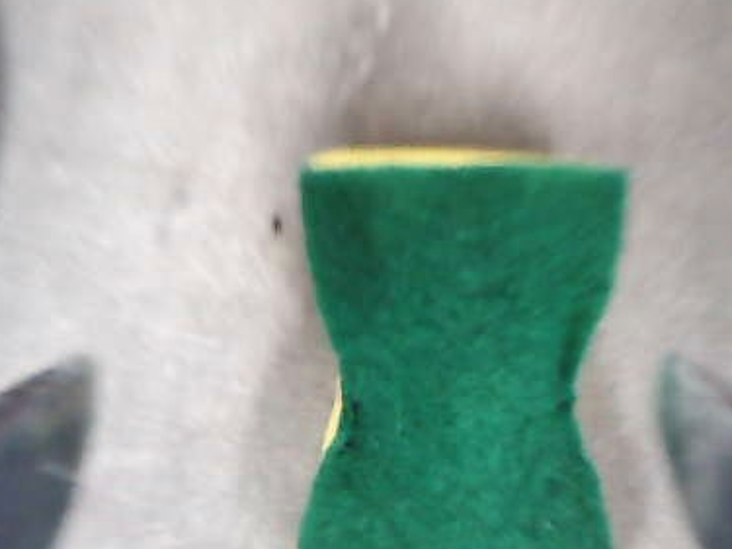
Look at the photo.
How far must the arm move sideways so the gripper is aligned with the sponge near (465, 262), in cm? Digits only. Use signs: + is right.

+1.7

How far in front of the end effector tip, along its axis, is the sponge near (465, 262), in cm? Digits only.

4.3

